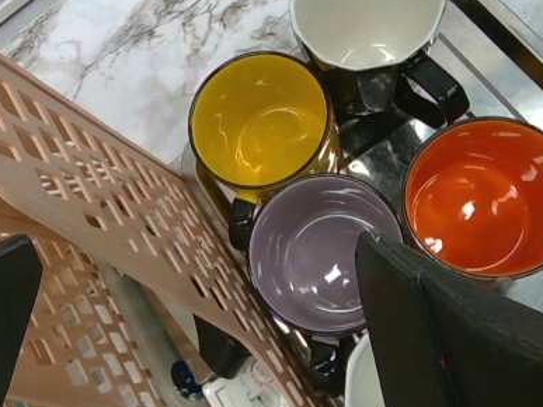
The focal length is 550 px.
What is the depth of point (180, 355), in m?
0.358
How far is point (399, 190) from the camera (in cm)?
38.1
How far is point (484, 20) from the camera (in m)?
0.388
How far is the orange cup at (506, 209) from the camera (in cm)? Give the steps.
True size ~ 8.7 cm
Edges: (500, 277), (516, 120)
Apparent size = sqrt((516 - 500)**2 + (277 - 120)**2) = 158 px
Distance = focal length * true size / apparent size = 550 * 8.7 / 158 = 30.3 cm
